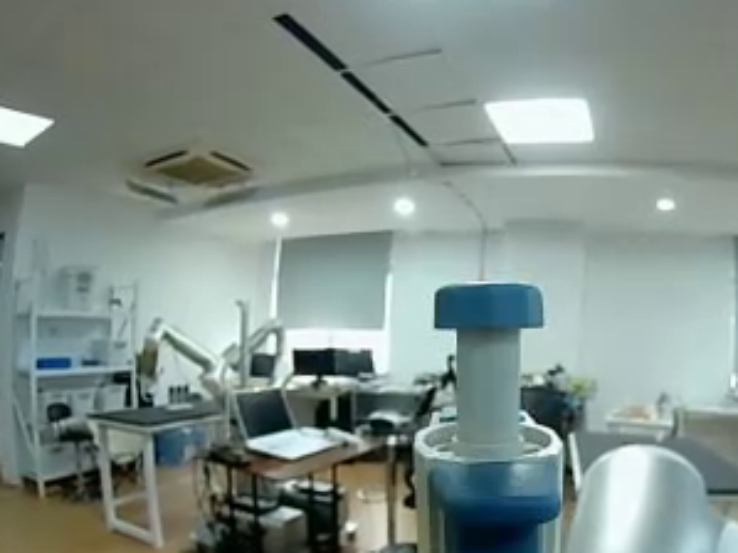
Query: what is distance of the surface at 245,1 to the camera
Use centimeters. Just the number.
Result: 205
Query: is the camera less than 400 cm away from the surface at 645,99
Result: Yep
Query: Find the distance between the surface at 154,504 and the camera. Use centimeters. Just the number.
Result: 272
